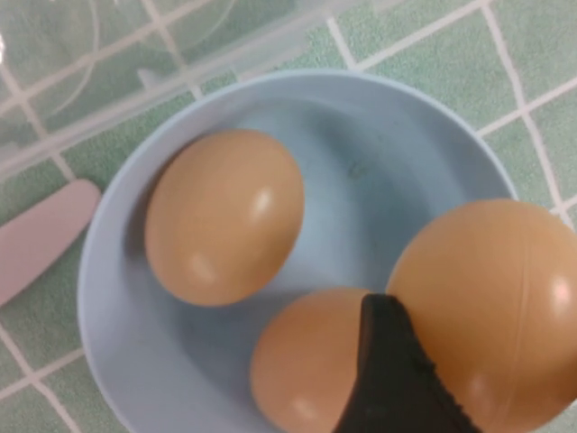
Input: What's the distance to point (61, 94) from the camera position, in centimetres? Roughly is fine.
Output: 17
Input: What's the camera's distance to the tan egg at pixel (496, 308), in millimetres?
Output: 106
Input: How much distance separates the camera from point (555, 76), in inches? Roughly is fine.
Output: 7
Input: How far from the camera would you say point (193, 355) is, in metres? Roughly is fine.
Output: 0.19
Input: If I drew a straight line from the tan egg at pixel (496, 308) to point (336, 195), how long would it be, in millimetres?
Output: 96
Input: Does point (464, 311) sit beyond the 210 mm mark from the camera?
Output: No
